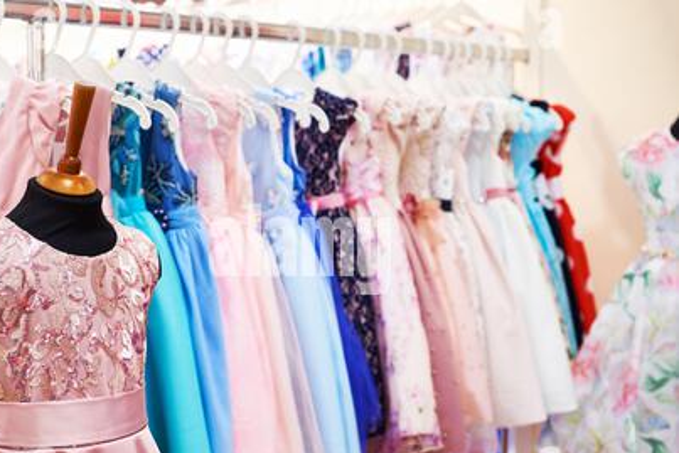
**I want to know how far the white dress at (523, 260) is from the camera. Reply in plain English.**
Roughly 10.1 feet from the viewpoint.

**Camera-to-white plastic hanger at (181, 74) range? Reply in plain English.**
Its depth is about 8.9 feet.

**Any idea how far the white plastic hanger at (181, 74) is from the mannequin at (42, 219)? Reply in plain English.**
Roughly 1.9 feet in a straight line.

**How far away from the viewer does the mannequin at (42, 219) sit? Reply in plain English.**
The camera is 7.3 feet from the mannequin at (42, 219).

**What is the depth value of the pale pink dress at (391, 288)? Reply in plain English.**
Around 9.4 feet.

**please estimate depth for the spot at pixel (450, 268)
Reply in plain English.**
It's roughly 9.8 feet from the lens.

